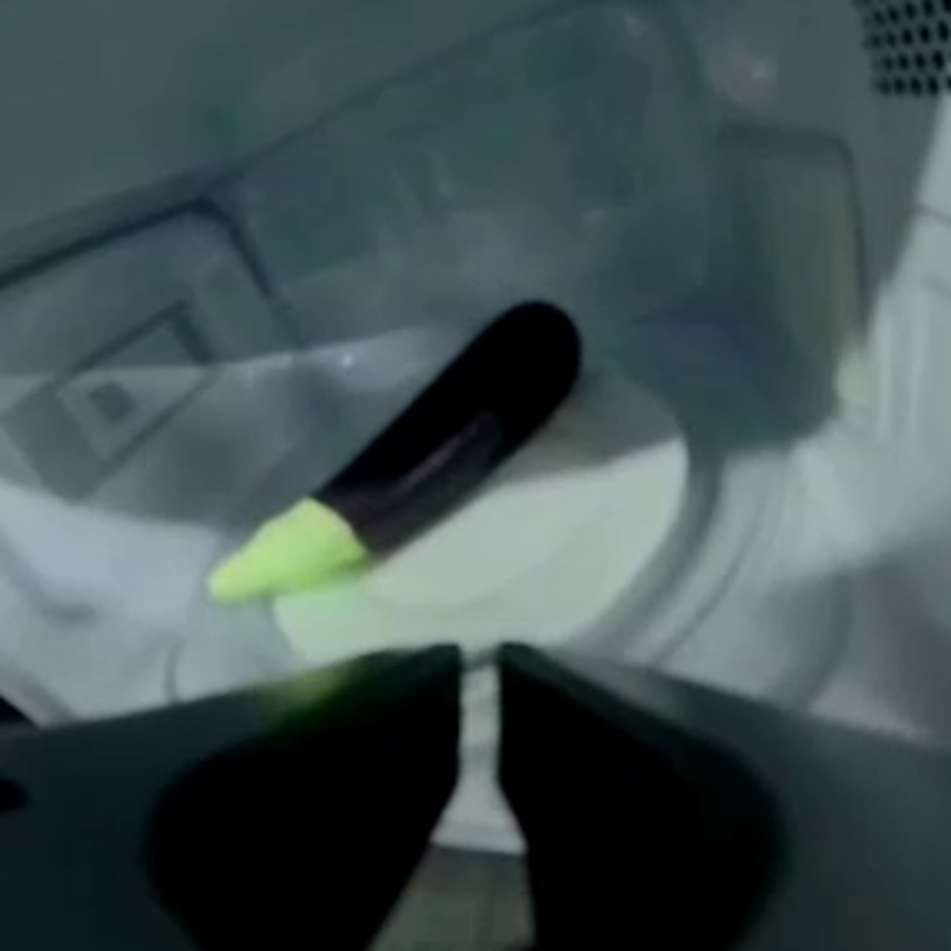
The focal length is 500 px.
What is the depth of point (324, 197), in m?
0.267
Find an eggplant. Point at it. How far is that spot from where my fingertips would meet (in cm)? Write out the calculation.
Where the fingertips would meet: at (443, 641), depth ≈ 10.7 cm
Eggplant: at (513, 377), depth ≈ 17.9 cm
Forward = object depth − fingertip depth = 17.9 − 10.7 = 7.2 cm
Right of the fingertips ≈ 2.1 cm
Down from the fingertips ≈ -6.3 cm
Distance = √(forward² + right² + down²) = √(7.2² + 2.1² + (-6.3)²) = 9.8 cm
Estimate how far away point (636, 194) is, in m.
0.225
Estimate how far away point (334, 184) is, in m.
0.261
